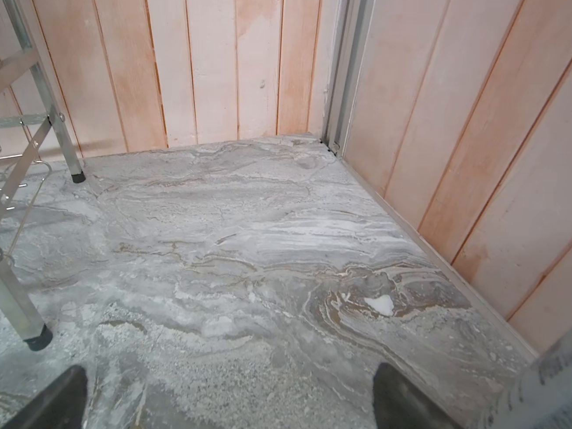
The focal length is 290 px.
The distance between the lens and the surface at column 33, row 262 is 24.0 cm.
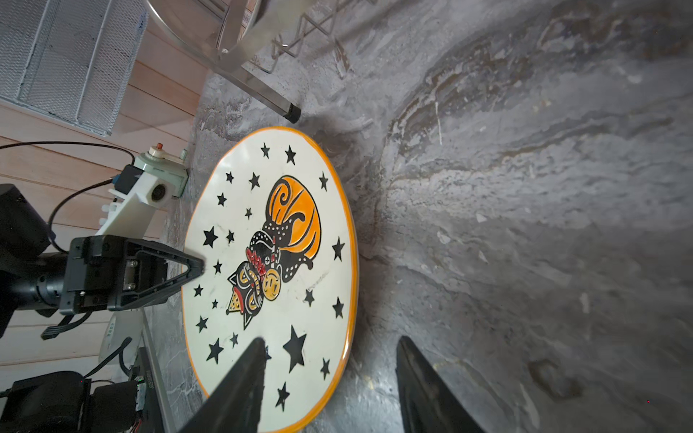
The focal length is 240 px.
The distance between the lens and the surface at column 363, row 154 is 17.9 cm.
